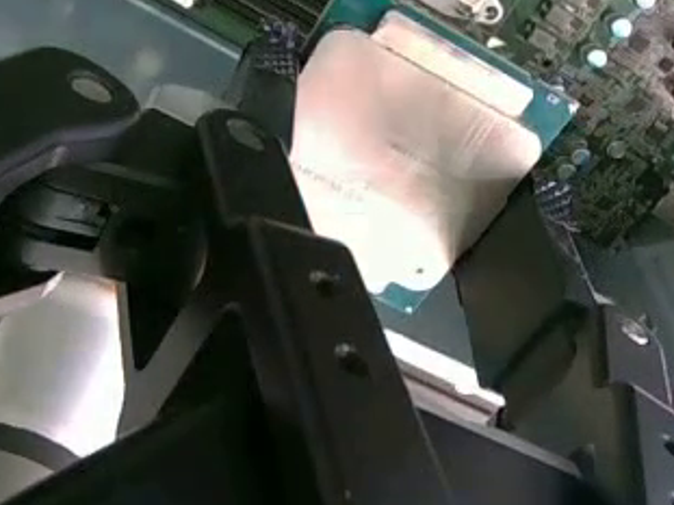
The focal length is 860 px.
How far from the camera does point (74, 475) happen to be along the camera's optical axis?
0.066 metres

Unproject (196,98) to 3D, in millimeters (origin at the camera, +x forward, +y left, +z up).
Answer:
(122, 20, 22)

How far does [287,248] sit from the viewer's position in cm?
8.9

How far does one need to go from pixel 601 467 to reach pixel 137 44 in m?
0.259

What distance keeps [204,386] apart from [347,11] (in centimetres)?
6.8

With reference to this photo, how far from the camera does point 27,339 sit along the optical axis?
388 millimetres

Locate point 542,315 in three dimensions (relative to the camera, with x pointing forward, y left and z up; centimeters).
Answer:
(12.8, -3.0, -0.9)

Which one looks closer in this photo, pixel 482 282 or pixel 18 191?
pixel 18 191

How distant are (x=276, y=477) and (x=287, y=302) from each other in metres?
0.016

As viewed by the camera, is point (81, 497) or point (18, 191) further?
point (18, 191)

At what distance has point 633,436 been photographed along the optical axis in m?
0.091

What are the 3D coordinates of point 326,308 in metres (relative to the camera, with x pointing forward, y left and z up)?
(0.083, 0.001, -0.005)

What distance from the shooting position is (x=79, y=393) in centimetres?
38.2

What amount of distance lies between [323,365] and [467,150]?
75 millimetres

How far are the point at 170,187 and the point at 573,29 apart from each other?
0.881 ft

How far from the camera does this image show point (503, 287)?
142mm

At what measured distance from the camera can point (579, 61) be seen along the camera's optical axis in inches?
13.46

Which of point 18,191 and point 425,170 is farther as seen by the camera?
point 425,170

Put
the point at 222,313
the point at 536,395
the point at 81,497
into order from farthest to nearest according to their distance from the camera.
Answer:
the point at 536,395 > the point at 222,313 > the point at 81,497

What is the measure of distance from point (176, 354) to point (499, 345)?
5.9 cm

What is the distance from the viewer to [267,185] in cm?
10.2

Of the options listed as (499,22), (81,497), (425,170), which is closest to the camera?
(81,497)

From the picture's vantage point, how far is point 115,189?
0.101 metres
